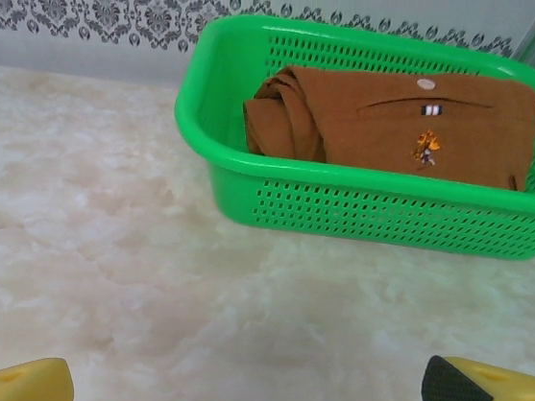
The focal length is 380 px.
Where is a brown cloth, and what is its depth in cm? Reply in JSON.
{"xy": [374, 120], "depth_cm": 30.3}
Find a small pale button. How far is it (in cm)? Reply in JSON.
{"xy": [425, 83], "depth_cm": 32.1}
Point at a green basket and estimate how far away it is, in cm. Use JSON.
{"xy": [297, 196], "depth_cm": 28.2}
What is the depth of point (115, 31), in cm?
45.4
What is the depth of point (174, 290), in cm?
28.2
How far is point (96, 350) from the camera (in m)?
0.244
